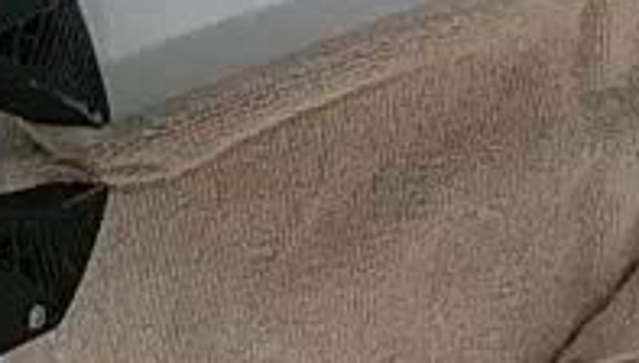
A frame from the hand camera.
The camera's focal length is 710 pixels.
For the spot at pixel (355, 76) versus the spot at pixel (591, 222), the deeper object is the spot at pixel (591, 222).
The spot at pixel (319, 76) is at a depth of 20.5 cm.
Along the camera's viewing axis, the spot at pixel (131, 358) is 21.6 cm out.
Between the spot at pixel (634, 124) and the spot at pixel (319, 76), the distance is 12.1 cm.
